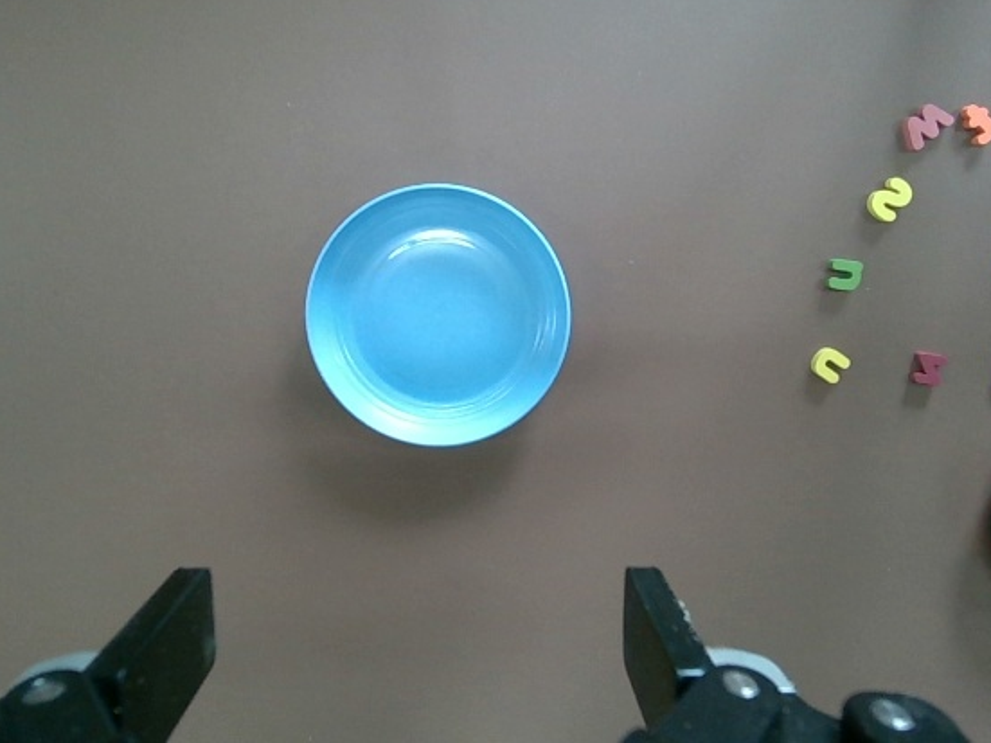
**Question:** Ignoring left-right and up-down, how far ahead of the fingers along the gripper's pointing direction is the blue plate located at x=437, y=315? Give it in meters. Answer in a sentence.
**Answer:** Along the gripper's pointing direction, the blue plate located at x=437, y=315 lies ahead of the fingertips by 0.379 metres.

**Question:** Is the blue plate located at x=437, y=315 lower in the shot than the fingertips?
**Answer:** No.

